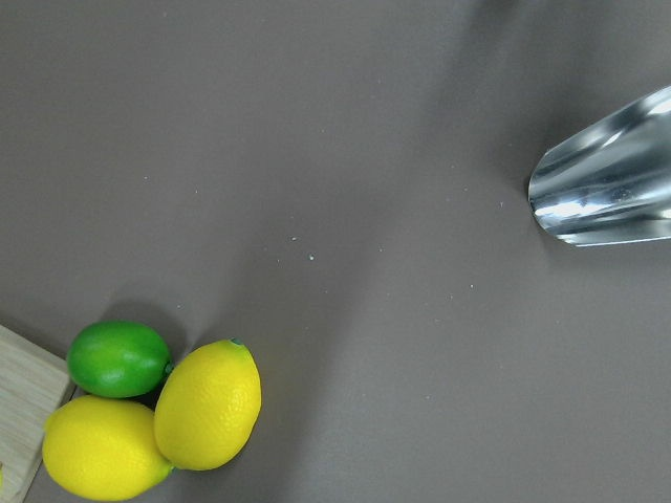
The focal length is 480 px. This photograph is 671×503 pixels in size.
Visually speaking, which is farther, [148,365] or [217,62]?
[217,62]

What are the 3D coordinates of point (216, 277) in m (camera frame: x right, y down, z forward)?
(-0.091, 0.021, 0.366)

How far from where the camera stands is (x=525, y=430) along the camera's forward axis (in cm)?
34.6

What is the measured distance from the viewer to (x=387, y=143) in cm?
35.6

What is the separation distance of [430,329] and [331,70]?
20.4 cm

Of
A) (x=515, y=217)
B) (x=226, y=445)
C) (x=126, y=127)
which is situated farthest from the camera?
(x=126, y=127)

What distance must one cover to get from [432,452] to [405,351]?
2.96 inches

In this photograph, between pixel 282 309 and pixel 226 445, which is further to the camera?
pixel 282 309

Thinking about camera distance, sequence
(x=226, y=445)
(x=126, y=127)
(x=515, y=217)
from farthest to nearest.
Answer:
(x=126, y=127) → (x=515, y=217) → (x=226, y=445)

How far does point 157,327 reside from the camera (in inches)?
14.51

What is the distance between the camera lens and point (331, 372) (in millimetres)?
358

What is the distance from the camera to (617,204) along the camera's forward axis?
33.0 cm

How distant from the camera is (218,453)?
1.039 ft

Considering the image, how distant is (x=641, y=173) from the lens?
0.33 meters

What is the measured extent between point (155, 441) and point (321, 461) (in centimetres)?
11.8

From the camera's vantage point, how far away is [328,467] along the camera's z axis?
0.36 metres

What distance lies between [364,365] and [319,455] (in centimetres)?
7.5

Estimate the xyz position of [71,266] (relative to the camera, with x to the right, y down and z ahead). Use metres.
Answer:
(-0.205, 0.013, 0.375)

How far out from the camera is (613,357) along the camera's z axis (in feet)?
1.12

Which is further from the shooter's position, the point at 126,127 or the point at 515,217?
the point at 126,127

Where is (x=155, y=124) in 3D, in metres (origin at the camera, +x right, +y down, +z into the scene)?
(-0.139, -0.096, 0.371)

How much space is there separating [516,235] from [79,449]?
329 millimetres

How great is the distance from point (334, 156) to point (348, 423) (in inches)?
7.78
